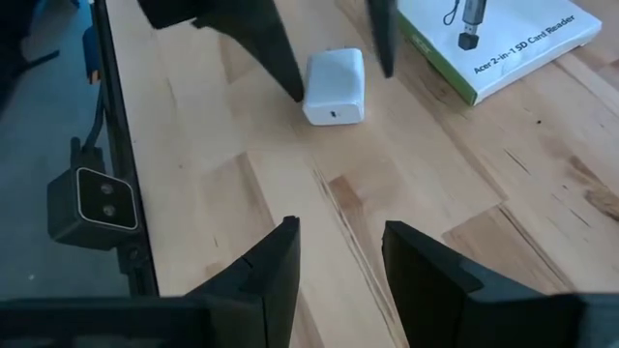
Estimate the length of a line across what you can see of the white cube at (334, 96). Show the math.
Real span ≈ 5.2 cm
Edge pixels: (334, 49), (334, 125)
Span in pixels = 125 - 49 = 76 px
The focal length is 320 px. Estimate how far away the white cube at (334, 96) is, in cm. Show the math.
Depth = focal length · real span / span in pixels = 320 · 5.2 / 76 = 21.9 cm
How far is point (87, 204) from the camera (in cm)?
19.8
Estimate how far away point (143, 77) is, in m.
0.304
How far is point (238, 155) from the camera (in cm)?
23.9
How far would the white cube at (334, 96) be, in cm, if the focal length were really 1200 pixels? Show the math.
Depth = focal length · real span / span in pixels = 1200 · 5.2 / 76 = 82.1 cm
